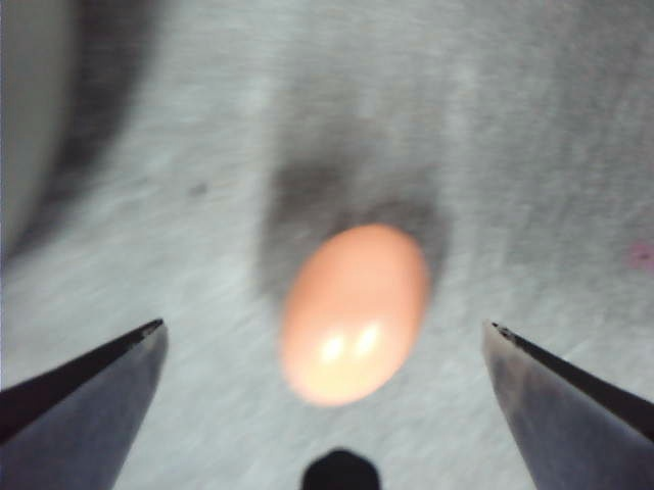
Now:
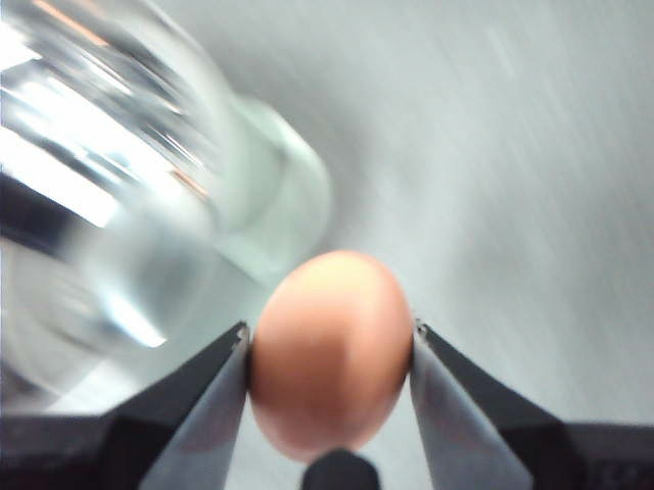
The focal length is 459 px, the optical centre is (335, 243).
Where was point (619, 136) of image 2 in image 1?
out of view
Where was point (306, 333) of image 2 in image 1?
moved
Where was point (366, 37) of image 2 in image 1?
out of view
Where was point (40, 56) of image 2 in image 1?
out of view
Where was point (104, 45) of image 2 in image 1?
out of view
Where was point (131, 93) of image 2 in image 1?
out of view
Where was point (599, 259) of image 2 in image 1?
out of view
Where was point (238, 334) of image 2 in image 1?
on the gripper
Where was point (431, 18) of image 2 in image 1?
out of view
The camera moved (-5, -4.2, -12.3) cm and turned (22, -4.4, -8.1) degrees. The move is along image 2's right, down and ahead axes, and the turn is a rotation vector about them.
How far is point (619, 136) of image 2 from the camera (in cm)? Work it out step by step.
Match in image 1: out of view, so can't triangulate
Depth by eye ≈ 31.3 cm
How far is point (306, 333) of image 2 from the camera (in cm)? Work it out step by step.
Match in image 1: it moved, so can't triangulate
Depth by eye ≈ 10.9 cm
